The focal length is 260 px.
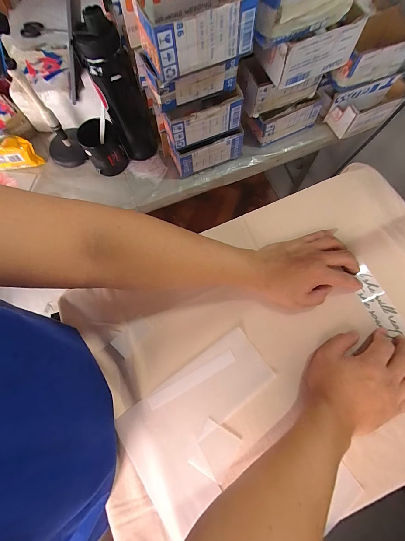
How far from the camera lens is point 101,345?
15.63 inches

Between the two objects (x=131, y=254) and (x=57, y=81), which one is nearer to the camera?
(x=131, y=254)

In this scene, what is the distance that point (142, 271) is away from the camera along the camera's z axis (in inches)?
10.87

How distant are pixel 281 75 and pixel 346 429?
1.813 ft

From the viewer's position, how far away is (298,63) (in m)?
0.449

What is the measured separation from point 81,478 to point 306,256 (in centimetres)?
36.6

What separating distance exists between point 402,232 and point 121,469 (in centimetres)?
52.8

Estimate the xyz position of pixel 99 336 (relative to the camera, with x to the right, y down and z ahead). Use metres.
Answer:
(-0.155, 0.099, 0.399)

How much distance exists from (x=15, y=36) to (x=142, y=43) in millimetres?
869

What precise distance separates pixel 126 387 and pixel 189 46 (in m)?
0.475

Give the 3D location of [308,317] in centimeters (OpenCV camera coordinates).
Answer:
(15.2, 6.7, 38.2)

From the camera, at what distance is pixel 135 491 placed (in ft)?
1.129

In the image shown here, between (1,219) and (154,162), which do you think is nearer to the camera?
(1,219)

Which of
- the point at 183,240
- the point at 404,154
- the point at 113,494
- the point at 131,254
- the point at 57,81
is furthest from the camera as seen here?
the point at 404,154

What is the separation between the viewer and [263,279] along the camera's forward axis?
35.5 cm

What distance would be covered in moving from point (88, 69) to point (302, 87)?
41.8cm

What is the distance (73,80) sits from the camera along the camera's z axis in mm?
566

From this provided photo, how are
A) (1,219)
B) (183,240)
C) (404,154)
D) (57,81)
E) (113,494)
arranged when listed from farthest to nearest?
(404,154), (57,81), (113,494), (183,240), (1,219)

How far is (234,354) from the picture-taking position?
371 mm

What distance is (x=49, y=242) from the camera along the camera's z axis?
218 millimetres

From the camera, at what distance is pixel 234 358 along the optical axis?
0.369 m

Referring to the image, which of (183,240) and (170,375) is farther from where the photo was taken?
(170,375)

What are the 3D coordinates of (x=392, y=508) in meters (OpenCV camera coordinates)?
(0.276, 0.345, 0.400)
